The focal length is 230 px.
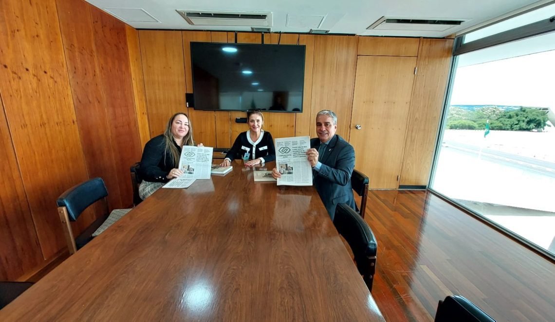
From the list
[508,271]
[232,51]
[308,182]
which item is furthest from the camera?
[232,51]

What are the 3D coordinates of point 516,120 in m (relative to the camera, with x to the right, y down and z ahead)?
(2.81, -0.48, 2.72)

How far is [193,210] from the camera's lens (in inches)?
52.0

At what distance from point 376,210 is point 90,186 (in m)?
3.27

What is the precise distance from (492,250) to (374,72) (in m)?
2.77

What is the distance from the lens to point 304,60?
351 cm

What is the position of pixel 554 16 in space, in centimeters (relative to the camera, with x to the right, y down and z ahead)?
(275, -143, 229)

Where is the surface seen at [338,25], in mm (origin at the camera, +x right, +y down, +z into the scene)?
(831, -1845, 3145)

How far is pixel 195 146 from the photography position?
2.07 m

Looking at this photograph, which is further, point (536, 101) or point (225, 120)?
point (225, 120)

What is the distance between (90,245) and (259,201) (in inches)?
32.9

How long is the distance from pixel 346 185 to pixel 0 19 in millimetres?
2908

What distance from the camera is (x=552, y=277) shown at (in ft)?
6.69

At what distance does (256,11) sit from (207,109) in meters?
1.58

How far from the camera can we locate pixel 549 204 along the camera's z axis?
96.9 inches

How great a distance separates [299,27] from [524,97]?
281 centimetres

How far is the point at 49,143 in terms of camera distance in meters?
2.09

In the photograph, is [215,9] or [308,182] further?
[215,9]

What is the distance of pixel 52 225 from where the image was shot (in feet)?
7.00

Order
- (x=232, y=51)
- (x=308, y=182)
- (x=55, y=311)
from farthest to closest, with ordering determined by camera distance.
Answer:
(x=232, y=51) > (x=308, y=182) > (x=55, y=311)

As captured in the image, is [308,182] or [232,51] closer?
[308,182]

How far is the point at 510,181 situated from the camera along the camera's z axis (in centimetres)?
298

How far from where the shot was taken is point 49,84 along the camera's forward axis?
2.08 m
